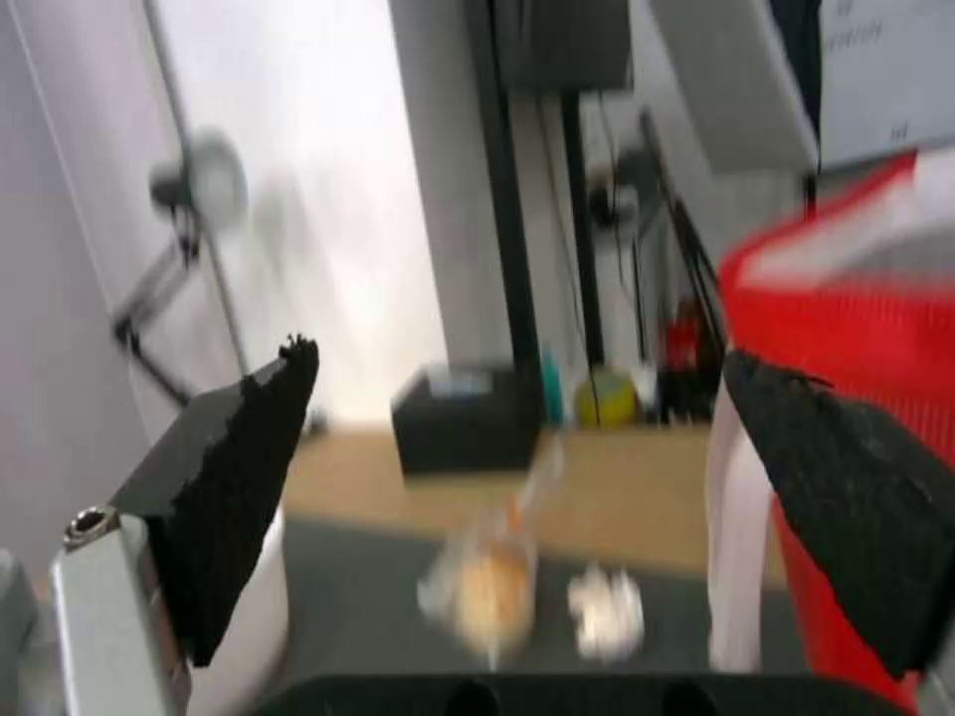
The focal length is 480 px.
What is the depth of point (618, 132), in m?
2.881
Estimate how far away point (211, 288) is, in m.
1.070
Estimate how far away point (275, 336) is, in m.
1.066
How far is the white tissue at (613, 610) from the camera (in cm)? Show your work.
Actual span ~ 5.8 cm
Edge pixels: (575, 618), (641, 605)
Span in the image = sqrt((641 - 575)**2 + (618 - 605)**2) = 67 px
Depth = focal length * actual span / span in the image = 480 * 5.8 / 67 = 41.6 cm
